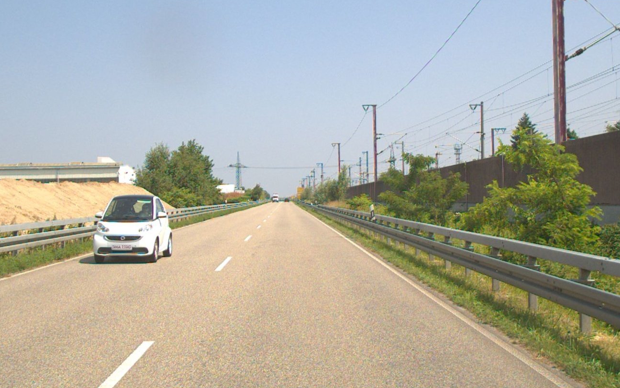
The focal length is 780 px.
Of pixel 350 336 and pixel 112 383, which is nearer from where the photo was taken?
pixel 112 383

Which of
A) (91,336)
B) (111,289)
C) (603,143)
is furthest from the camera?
(603,143)

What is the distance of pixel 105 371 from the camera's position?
6800 mm

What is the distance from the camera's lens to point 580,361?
708 centimetres

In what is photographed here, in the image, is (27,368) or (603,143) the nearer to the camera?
(27,368)

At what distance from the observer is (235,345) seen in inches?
318

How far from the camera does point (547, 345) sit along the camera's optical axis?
8.03 meters

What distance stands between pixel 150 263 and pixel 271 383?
12421 millimetres

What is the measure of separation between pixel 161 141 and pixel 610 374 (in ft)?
238

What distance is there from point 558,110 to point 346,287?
1821 centimetres

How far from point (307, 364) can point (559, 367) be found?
235cm

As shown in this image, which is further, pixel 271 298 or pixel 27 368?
pixel 271 298

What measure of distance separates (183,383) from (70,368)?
1.28 meters

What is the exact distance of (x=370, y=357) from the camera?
24.9 ft

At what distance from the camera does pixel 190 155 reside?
78834 millimetres

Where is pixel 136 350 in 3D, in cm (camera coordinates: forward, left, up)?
(768, 173, -148)

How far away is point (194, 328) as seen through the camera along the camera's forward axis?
9.11 metres

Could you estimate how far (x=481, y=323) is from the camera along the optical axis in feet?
31.9

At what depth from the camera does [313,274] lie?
15.6 metres

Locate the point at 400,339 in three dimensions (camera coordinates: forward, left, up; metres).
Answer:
(8.66, -1.01, -1.55)

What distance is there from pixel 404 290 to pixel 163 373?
6.94 m

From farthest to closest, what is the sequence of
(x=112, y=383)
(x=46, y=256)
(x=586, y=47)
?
(x=586, y=47) → (x=46, y=256) → (x=112, y=383)

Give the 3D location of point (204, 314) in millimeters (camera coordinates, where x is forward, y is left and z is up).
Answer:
(10139, 1385, -1506)
